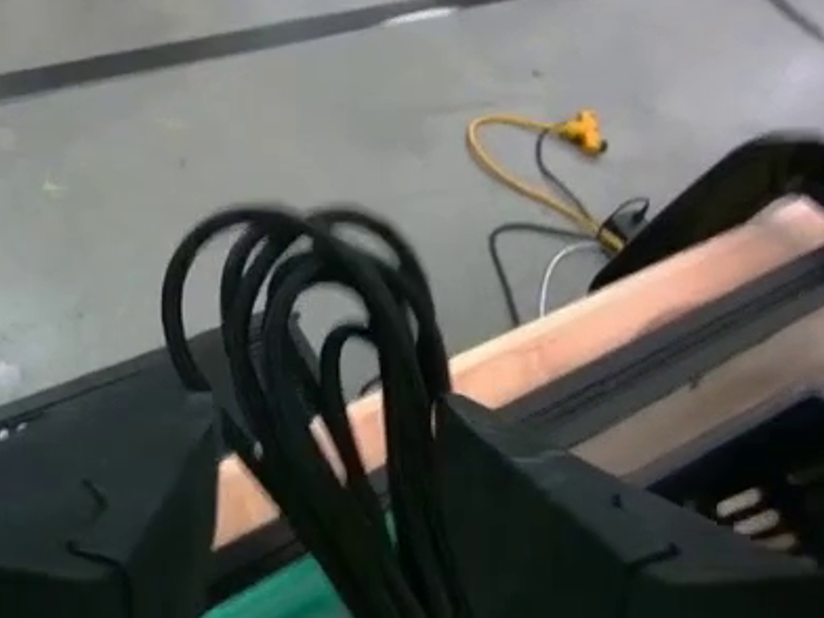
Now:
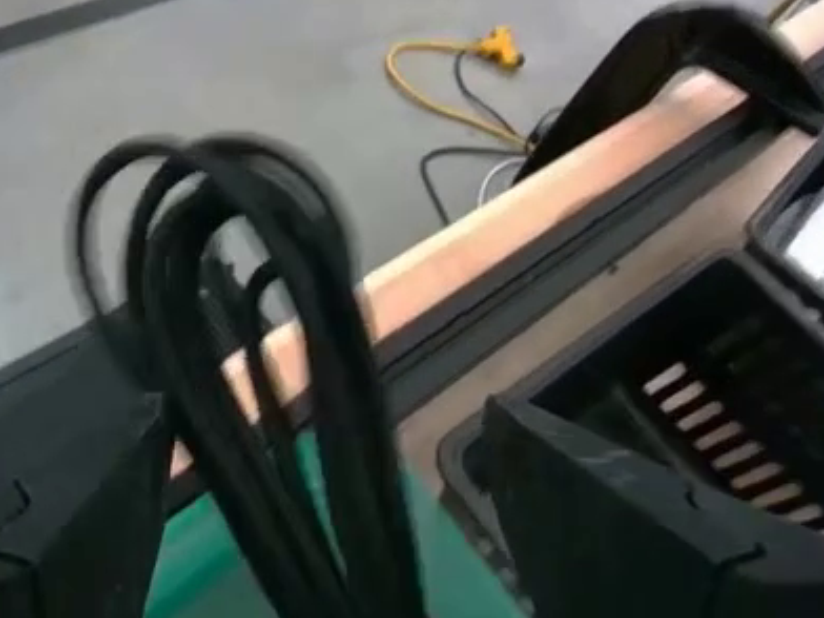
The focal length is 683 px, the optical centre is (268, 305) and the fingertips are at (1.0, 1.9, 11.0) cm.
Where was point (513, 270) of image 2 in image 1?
[597, 374]
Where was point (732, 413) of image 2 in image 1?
[807, 547]
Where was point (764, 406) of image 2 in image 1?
out of view
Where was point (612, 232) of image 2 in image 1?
[700, 348]
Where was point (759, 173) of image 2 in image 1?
out of view
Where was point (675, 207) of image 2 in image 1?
[766, 330]
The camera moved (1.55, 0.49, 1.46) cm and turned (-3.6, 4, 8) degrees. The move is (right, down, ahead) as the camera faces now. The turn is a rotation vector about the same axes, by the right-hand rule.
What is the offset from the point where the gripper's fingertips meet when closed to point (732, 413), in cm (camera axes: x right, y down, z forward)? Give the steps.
In image 1: (807, 547)
Lens distortion: small, but the shift is too small to rely on once the turn is undone
Depth ≈ 19.2 cm
Right of the camera ≈ 13.2 cm
Down from the camera ≈ 3.1 cm
From the fingertips = (right, down, depth) − fingertips = (13.2, 3.1, 19.2) − (1.0, 1.9, 11.0) = (12.2, 1.2, 8.2) cm
Between the fingers? no
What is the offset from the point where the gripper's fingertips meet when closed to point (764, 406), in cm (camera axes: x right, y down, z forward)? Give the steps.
In image 1: out of view, so can't triangulate
Depth ≈ 18.5 cm
Right of the camera ≈ 13.6 cm
Down from the camera ≈ 2.8 cm
From the fingertips = (right, down, depth) − fingertips = (13.6, 2.8, 18.5) − (1.0, 1.9, 11.0) = (12.6, 0.9, 7.5) cm
Between the fingers? no
